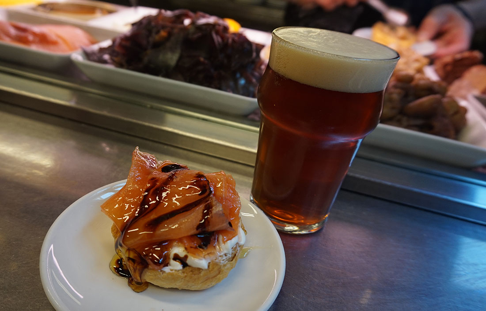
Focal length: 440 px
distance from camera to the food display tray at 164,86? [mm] About 398mm from the camera.
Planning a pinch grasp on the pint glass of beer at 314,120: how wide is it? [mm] Looks like 72mm.
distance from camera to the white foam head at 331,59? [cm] About 25.4cm from the camera.
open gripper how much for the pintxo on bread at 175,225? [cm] I'd put it at 7.4cm.
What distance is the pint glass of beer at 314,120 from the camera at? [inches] I'd say 10.5in.
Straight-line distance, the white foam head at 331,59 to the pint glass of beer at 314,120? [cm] Best guess: 3.7cm.
